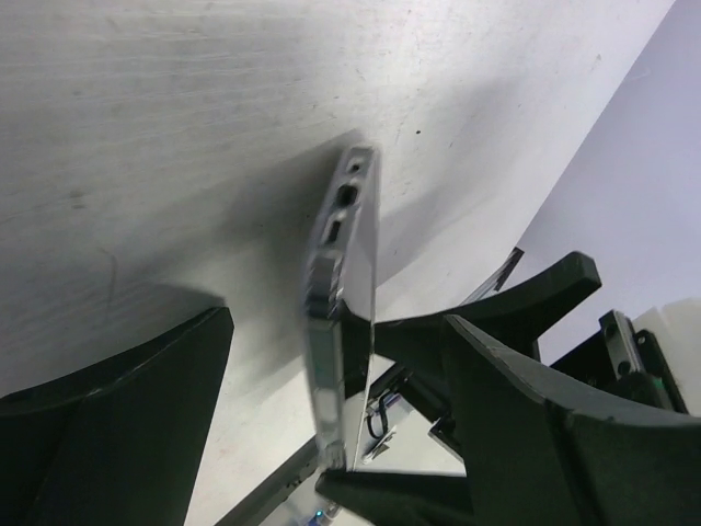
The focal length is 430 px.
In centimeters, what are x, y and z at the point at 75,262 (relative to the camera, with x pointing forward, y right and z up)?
(9.1, -5.8, 0.1)

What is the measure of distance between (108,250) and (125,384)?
0.032 m

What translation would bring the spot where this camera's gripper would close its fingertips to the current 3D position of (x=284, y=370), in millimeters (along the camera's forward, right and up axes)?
(78, -29, -37)

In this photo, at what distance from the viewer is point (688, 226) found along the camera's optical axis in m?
0.533

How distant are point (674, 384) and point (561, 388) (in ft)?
0.337

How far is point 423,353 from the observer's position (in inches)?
8.69

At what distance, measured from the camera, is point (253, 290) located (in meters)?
0.154

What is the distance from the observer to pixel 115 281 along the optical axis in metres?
0.103

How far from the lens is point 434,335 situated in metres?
0.214

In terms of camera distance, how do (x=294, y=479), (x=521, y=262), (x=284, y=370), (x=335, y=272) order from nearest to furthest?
(x=335, y=272)
(x=284, y=370)
(x=294, y=479)
(x=521, y=262)

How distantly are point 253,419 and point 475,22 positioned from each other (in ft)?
0.718

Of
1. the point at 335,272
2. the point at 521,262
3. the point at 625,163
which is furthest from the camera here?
the point at 521,262

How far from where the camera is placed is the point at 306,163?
0.133m

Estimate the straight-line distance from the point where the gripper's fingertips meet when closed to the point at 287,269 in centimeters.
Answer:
2.9

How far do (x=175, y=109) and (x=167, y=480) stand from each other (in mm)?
82

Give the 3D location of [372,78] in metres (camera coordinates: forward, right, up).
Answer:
(0.132, 0.008, 0.058)

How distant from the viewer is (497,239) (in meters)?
0.488

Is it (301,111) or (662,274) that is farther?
(662,274)

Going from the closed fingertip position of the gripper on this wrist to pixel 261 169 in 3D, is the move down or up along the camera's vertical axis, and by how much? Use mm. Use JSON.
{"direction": "up", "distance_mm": 44}

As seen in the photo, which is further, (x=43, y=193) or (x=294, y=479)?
(x=294, y=479)

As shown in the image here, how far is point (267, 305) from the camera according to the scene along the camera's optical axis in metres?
0.169

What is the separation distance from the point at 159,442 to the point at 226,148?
0.226 feet

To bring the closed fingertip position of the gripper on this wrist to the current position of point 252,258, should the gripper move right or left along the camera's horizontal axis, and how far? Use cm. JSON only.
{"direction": "left", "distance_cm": 2.6}

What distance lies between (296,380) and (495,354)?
17.5cm

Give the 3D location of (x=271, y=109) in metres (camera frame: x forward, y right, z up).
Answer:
(0.108, -0.019, 0.040)

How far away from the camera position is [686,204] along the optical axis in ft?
1.724
